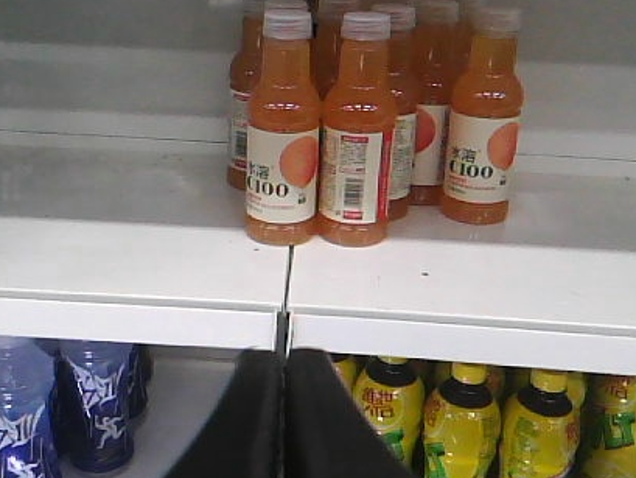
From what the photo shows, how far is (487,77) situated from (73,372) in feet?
1.606

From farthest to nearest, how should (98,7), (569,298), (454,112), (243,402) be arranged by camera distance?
(98,7)
(454,112)
(569,298)
(243,402)

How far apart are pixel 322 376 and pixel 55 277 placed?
0.546 m

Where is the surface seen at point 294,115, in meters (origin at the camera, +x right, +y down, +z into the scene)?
(-0.019, -0.102, 0.636)

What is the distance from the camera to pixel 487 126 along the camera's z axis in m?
0.708

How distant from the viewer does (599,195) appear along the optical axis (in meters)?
0.834

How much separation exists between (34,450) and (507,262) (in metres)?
0.471

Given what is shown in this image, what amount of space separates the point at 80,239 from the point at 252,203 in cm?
15.6

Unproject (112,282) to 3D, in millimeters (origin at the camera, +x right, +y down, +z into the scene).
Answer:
(-163, 35, 608)

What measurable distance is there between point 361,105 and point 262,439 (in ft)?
1.868

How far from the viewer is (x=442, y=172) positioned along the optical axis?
770mm

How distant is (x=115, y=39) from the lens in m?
0.844

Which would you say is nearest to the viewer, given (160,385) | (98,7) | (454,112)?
(454,112)

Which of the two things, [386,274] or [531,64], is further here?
[531,64]

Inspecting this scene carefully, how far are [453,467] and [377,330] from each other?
20.6cm

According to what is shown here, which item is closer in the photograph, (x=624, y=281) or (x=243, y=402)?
(x=243, y=402)

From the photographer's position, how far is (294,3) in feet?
2.161

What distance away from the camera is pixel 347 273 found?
2.115ft

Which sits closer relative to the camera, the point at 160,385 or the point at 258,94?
the point at 258,94

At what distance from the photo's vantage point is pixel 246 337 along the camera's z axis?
59.0 cm

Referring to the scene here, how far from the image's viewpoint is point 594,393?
0.785 metres

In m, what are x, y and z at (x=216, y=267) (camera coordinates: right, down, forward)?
(-0.084, 0.024, 0.642)

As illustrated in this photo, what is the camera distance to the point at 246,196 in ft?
2.261
